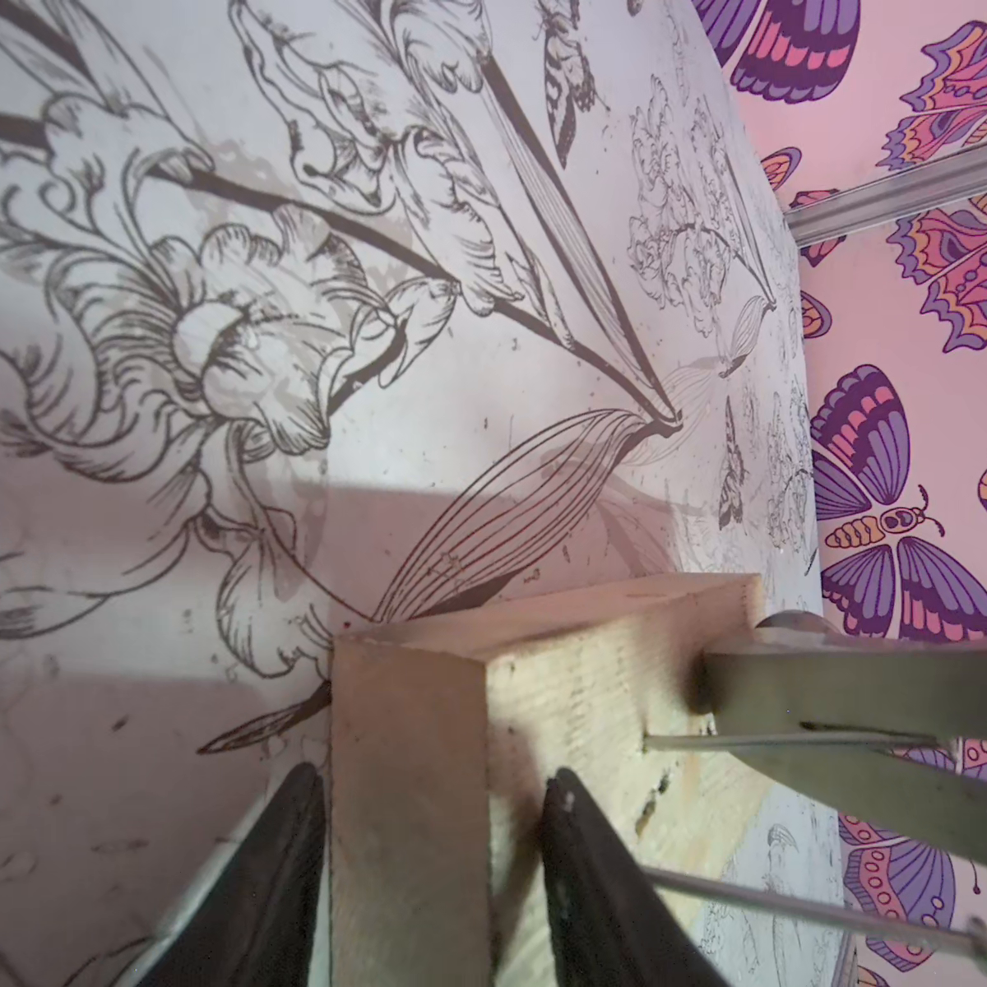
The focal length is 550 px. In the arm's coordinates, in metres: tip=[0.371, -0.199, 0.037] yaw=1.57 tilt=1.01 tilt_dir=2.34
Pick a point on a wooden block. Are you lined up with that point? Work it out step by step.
Wooden block: at (513, 690)
Going straight down, the gripper lands at: (436, 796)
Error right in the picture: about 0.000 m
Error up in the picture: about 0.018 m
Picture right, in the arm's axes = (cos(yaw), sin(yaw)) = (cos(1.57), sin(1.57)) = (0.001, 1.000)
Picture up, in the arm's axes = (-sin(yaw), cos(yaw)) = (-1.000, 0.001)
Move = error right * picture right + error up * picture up = 0.000 * (0.001, 1.000) + 0.018 * (-1.000, 0.001) = (-0.018, 0.000) m
Goal = tip + move = (0.371, -0.199) + (-0.018, 0.000) = (0.353, -0.199) m
Distance to move = sqrt((-0.018)^2 + 0.000^2) = 0.018 m
Lined up (within 0.02 m)? 0.018 < 0.02, so yes
